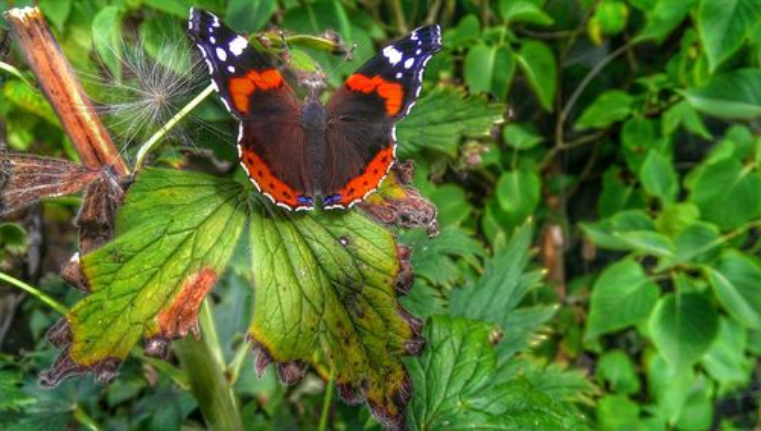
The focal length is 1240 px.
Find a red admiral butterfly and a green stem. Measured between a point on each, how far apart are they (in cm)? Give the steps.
Red admiral butterfly: pixel (309, 125), depth: about 28.2 cm
Green stem: pixel (169, 127), depth: about 26.5 cm
Gap in the image plane: about 2.9 cm
Depth gap = 28.2 - 26.5 = 1.7 cm
Straight-line distance = sqrt(gap in the image plane^2 + depth gap^2) = sqrt(2.9^2 + 1.7^2) = 3.4 cm
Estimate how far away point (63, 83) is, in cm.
25.8
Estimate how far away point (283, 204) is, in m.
0.259
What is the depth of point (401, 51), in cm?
27.5
